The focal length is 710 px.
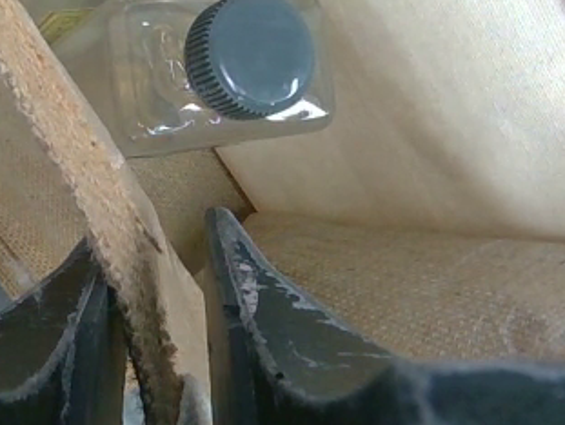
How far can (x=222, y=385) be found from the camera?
0.329 feet

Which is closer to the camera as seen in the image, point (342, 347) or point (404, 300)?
point (342, 347)

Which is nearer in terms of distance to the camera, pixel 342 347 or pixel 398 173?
pixel 342 347

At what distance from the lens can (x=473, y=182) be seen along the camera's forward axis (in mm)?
263

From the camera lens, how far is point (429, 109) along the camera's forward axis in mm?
255

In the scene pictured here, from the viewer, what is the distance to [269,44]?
0.628 ft

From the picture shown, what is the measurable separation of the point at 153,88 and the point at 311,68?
45 mm

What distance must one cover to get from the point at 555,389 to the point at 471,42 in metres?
0.21

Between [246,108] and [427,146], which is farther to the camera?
[427,146]

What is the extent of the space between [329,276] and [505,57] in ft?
0.31

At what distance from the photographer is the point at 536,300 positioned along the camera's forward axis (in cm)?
22.6

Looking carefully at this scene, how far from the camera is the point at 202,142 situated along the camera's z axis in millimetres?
202

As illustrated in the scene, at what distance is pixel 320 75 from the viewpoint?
0.21m

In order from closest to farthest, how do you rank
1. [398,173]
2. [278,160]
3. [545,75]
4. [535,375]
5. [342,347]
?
[535,375] → [342,347] → [545,75] → [398,173] → [278,160]

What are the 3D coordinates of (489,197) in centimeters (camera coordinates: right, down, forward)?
(7.2, -0.6, 26.3)

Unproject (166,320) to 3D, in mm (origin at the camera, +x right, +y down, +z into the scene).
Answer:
(-20, 18, 120)

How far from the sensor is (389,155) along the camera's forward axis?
280 millimetres

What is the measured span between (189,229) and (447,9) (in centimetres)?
16.8

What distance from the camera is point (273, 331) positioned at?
0.09 meters

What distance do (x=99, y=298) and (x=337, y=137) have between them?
205 mm

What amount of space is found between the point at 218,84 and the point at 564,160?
11.8cm

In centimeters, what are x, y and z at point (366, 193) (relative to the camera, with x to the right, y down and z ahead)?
(3.4, -0.9, 30.2)

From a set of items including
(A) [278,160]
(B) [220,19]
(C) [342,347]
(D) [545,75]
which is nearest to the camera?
(C) [342,347]
